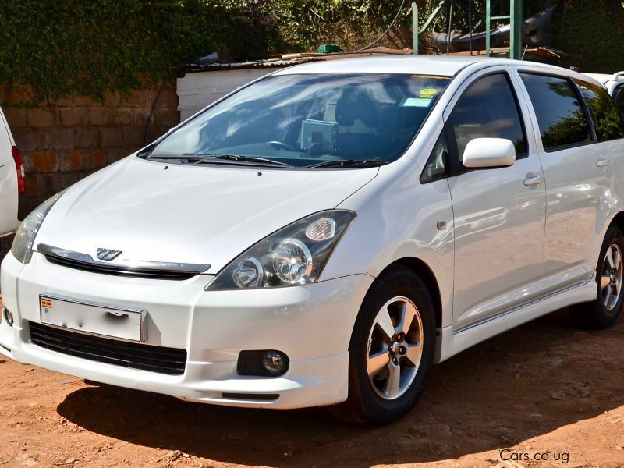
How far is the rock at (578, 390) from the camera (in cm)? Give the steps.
Endpoints: (564, 388), (590, 390)
Physical size ≈ 14.0 cm
Apparent size = √((590 - 564)² + (390 - 388)²) = 26 px
Focal length ≈ 900 px
Depth = focal length · physical size / apparent size = 900 · 14.0 / 26 = 484.6 cm
